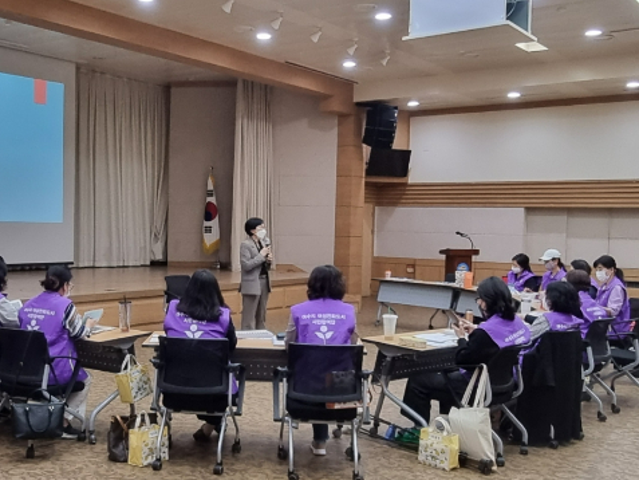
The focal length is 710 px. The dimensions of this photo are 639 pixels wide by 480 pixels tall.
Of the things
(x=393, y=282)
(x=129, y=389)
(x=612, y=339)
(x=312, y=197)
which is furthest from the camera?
(x=312, y=197)

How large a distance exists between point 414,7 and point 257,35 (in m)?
2.89

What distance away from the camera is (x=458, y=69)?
10996 millimetres

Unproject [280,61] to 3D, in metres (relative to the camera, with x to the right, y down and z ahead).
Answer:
(-0.58, -2.65, 10.56)

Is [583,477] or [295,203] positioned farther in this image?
[295,203]

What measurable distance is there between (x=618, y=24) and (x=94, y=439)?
24.4 ft

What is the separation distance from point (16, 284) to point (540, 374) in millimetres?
6794

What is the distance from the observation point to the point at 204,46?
9.49 m

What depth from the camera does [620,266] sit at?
1220 centimetres

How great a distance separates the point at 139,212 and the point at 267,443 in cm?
922

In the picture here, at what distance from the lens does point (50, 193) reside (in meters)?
10.8

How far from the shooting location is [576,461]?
454cm

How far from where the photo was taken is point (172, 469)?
4.06m

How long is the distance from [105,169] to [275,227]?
10.6ft

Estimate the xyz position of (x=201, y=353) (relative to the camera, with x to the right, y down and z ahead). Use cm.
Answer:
(-66, 63, 394)

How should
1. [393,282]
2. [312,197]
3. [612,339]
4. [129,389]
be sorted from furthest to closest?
[312,197]
[393,282]
[612,339]
[129,389]

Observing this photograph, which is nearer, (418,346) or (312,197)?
(418,346)

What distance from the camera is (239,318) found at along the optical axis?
10129mm

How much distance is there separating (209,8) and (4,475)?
5.79 meters

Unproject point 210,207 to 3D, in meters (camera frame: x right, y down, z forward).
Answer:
(-1.97, -0.59, 12.79)

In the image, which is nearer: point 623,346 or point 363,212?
point 623,346

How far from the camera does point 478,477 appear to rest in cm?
416

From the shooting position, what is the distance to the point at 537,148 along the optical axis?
1245 centimetres
